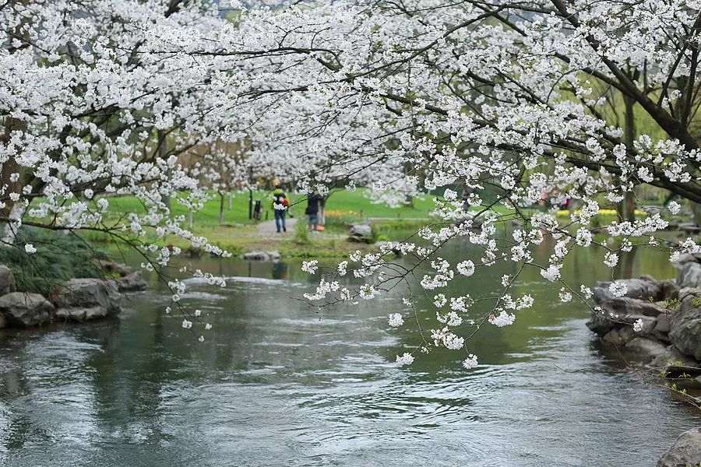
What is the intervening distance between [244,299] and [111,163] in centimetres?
604

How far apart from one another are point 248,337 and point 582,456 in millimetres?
6393

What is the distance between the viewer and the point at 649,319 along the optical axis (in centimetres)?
1204

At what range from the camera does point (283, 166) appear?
32156 mm

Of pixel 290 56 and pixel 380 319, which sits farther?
pixel 380 319

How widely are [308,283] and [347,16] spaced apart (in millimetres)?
11290

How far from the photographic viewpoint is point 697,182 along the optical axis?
7000mm

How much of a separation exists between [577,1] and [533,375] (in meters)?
4.74

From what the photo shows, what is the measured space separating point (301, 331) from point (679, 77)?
7.07m

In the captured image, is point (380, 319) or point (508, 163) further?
point (380, 319)

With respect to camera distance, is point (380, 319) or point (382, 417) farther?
point (380, 319)

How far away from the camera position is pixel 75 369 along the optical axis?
1016 centimetres

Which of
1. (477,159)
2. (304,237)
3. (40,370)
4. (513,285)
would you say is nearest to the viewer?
(477,159)

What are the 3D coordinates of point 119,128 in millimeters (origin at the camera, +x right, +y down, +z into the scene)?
(-3572, -1620, 12211)

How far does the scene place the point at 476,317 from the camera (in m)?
14.3

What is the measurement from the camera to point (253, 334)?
12.7 meters

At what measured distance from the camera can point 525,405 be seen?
8914 mm

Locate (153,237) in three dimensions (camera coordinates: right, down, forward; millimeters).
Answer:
(-6072, 108, 24375)

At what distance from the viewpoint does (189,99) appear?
10.7 m

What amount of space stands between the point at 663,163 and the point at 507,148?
4.08ft

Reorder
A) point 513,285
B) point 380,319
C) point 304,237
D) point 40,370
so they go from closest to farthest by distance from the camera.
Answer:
point 40,370 < point 380,319 < point 513,285 < point 304,237

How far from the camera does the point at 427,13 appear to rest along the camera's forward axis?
1045 cm

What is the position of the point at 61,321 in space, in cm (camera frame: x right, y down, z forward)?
(-488, 149, 1330)
